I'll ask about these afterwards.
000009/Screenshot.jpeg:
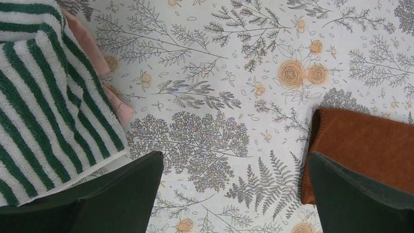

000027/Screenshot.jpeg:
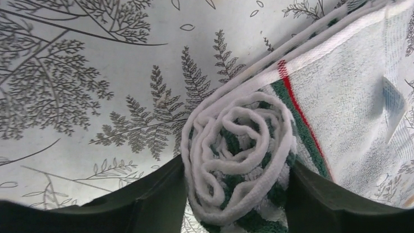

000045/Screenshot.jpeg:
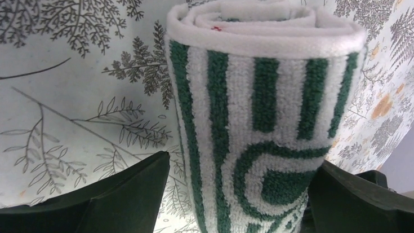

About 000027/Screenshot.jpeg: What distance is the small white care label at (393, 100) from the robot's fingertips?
About 148 mm from the small white care label at (393, 100).
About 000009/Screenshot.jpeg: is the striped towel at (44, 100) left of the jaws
Yep.
